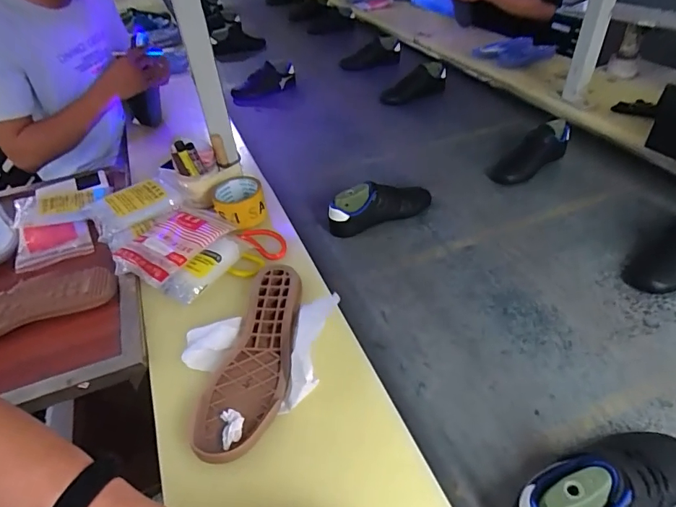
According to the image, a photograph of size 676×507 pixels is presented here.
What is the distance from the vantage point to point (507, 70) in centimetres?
129.9

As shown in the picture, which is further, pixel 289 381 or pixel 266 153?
pixel 266 153

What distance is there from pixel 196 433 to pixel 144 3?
245.8 cm

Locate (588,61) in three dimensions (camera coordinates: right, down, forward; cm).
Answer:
(56.2, -43.1, 100.2)

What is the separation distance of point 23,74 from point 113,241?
0.47 m

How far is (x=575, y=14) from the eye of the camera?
5.287ft

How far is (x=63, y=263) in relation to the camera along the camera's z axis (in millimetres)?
726

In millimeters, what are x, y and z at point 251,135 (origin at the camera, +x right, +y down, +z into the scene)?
(-258, -351, 1311)

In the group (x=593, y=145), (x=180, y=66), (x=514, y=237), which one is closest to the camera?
(x=514, y=237)

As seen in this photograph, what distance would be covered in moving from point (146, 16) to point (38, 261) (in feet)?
4.43

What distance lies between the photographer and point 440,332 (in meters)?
0.67

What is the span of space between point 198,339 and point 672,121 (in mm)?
939

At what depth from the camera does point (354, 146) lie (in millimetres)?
1127

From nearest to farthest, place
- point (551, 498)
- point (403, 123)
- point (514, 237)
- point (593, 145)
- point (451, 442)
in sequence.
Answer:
point (551, 498) < point (451, 442) < point (514, 237) < point (593, 145) < point (403, 123)

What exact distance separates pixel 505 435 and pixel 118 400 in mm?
524

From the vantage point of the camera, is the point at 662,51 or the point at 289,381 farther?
the point at 662,51

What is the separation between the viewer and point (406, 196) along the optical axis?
0.90 metres

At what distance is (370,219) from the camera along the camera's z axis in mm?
881

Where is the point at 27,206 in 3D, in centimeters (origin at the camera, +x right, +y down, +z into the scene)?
(-57.6, -8.6, 80.9)

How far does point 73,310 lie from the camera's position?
639 millimetres

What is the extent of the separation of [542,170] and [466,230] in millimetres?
271

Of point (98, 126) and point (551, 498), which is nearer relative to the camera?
point (551, 498)

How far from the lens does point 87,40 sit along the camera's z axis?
0.97m
